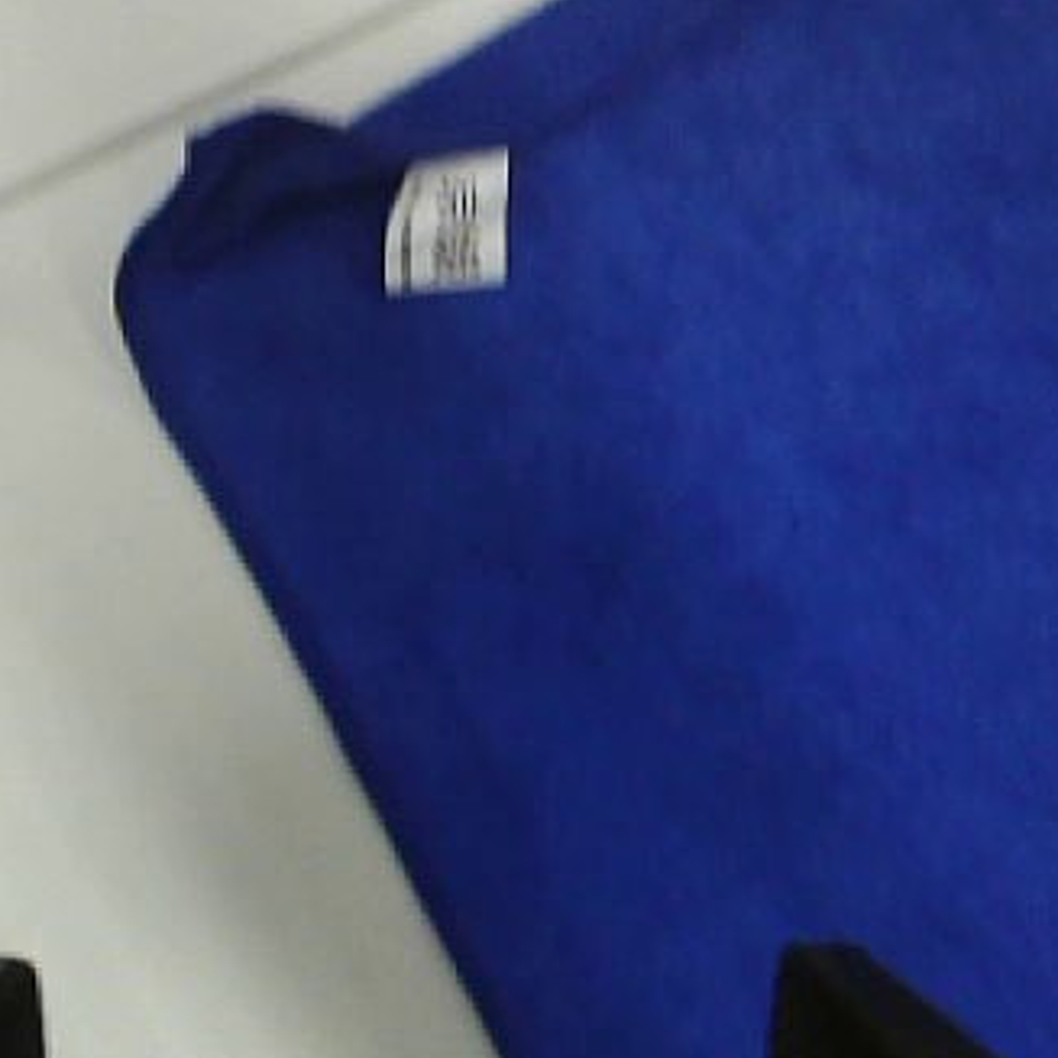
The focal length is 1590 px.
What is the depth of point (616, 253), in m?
0.339
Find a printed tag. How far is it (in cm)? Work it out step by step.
Location: (444, 247)
Opposite edges: (446, 156), (446, 289)
Size in the image = 289 - 156 = 133 px
Physical size ~ 2.9 cm
Distance = focal length * physical size / size in the image = 1590 * 2.9 / 133 = 34.7 cm
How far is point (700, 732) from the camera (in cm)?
32.5
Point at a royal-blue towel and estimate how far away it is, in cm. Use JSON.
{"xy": [897, 548], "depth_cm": 33.0}
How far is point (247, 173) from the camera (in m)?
0.336
